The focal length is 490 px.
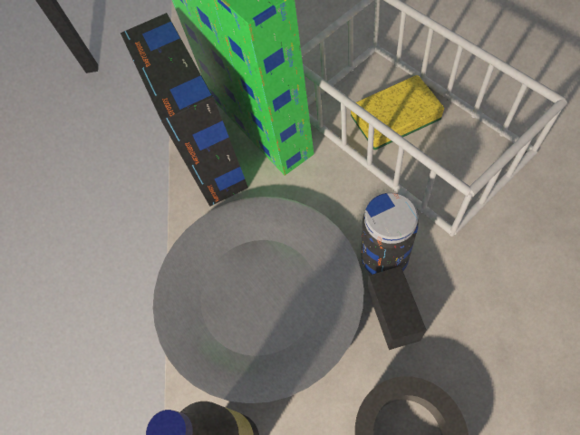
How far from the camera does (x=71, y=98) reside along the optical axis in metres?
2.030

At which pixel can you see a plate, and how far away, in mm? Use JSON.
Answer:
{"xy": [258, 299], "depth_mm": 628}

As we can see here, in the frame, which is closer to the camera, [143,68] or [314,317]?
[143,68]

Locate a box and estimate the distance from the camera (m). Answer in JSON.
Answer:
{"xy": [186, 107], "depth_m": 0.528}

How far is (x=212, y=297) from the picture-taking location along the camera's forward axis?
2.089 ft

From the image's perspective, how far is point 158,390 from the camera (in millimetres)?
1465

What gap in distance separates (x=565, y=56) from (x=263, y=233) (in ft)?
1.763

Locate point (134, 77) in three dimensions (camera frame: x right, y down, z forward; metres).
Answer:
(-0.651, -0.586, 2.041)

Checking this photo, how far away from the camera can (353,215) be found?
670 millimetres

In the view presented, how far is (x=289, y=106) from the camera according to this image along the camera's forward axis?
0.596 metres

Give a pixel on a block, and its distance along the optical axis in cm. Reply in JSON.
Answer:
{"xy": [395, 308], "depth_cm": 55.2}

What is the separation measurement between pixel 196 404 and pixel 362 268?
283 mm

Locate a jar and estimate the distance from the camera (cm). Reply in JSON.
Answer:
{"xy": [388, 232], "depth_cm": 51.7}

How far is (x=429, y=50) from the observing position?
27.37 inches

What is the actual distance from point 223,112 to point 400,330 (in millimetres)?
438

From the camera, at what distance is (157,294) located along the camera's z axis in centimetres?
62.6

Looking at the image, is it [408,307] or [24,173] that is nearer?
[408,307]

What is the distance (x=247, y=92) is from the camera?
0.602 m

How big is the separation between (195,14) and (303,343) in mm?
416

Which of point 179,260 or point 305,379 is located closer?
point 305,379

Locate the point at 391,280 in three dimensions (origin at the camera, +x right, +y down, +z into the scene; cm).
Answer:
(11.8, 7.3, 56.7)
